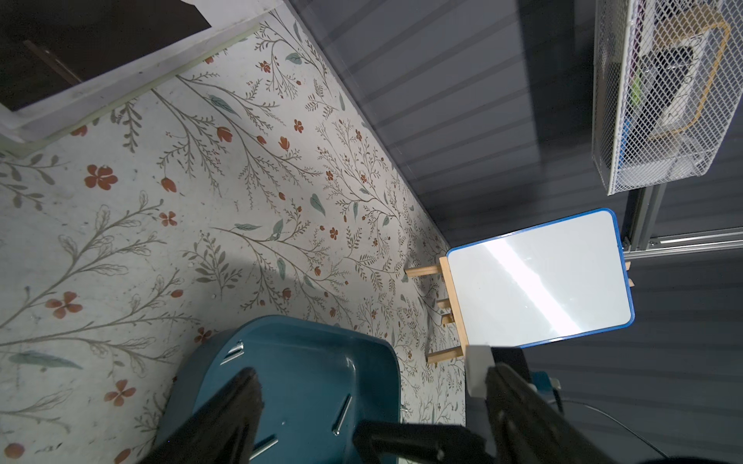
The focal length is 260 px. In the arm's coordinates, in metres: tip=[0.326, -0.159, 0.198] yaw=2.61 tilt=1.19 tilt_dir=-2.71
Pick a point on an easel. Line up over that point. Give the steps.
Easel: at (450, 303)
Spot straight below the gripper: (210, 367)
Gap right in the image: about 0.404 m
Gap up in the image: about 0.082 m
Image right, in the arm's axes = (cos(yaw), sin(yaw)) = (cos(2.61), sin(2.61)) = (-0.862, 0.507)
Image up, in the arm's axes = (-sin(yaw), cos(yaw)) = (-0.507, -0.862)
Move = gap right * image right + gap up * image up = 0.404 * (-0.862, 0.507) + 0.082 * (-0.507, -0.862) = (-0.390, 0.134) m
Goal = tip + move = (0.326, -0.159) + (-0.390, 0.134) = (-0.064, -0.025) m
Distance to move = sqrt((-0.390)^2 + 0.134^2) = 0.412 m
Lined up already (within 0.02 m)? 0.412 >= 0.02, so no
